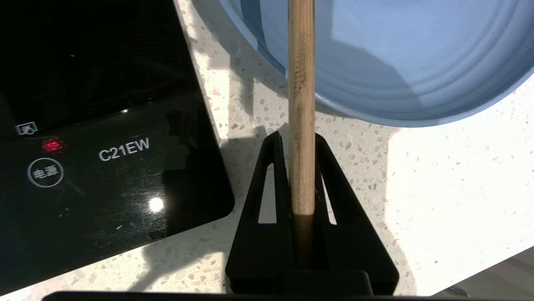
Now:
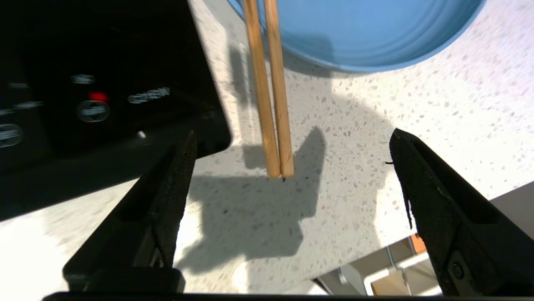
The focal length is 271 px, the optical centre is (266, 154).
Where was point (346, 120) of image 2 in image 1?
[373, 169]
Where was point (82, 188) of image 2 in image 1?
[39, 273]
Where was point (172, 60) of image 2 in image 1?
[155, 101]
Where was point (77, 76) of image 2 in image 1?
[20, 124]
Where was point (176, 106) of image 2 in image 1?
[162, 164]
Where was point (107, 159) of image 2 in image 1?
[71, 235]
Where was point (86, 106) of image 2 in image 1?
[38, 166]
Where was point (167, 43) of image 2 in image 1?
[148, 76]
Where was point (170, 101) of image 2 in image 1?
[153, 157]
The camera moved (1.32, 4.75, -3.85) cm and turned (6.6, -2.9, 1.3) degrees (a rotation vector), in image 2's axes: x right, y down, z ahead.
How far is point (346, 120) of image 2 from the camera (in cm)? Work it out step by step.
Match in image 1: (373, 169)
Lens distortion: small
With the camera's turn undone = (373, 169) rotated by (-6.6, 2.9, -1.3) degrees = (391, 199)
Disparity in y = 199 − 120 = 79 px
Pixels from centre = 199 − 154 = 45 px
Depth = (focal length × move down − pixels from centre × move ahead) / disparity = (271 × 4.75 − 45 × (-3.85)) / 79 = (1287.25 − (-173.25)) / 79 = 1460.5 / 79 = 18.5 cm
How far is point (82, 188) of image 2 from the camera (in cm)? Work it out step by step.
Match in image 1: (39, 273)
Lens distortion: small
With the camera's turn undone = (39, 273) rotated by (-6.6, 2.9, -1.3) degrees = (52, 312)
Disparity in y = 312 − 188 = 124 px
Pixels from centre = 312 − 154 = 158 px
Depth = (focal length × move down − pixels from centre × move ahead) / disparity = (271 × 4.75 − 158 × (-3.85)) / 124 = (1287.25 − (-608.3)) / 124 = 1895.55 / 124 = 15.3 cm
